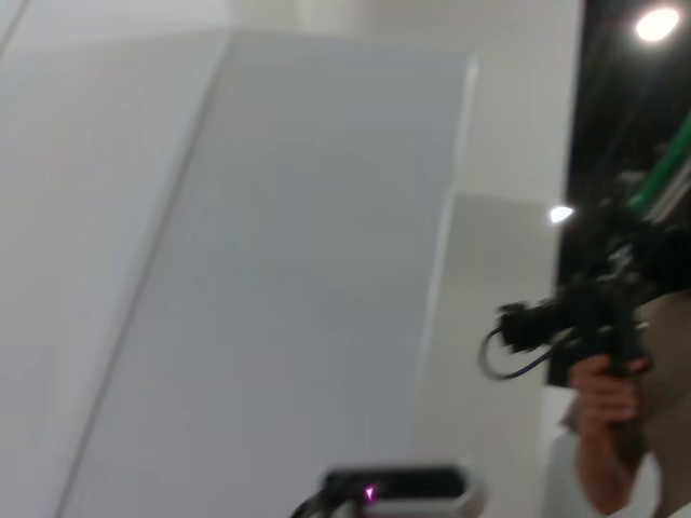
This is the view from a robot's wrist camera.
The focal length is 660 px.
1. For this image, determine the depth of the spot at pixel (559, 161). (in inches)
80.2
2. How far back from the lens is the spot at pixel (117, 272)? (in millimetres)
780
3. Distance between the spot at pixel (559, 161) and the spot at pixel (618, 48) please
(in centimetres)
209.9
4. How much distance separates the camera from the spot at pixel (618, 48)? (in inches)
146.4
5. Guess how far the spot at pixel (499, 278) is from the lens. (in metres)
1.891
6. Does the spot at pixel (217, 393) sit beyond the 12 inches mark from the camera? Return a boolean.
True
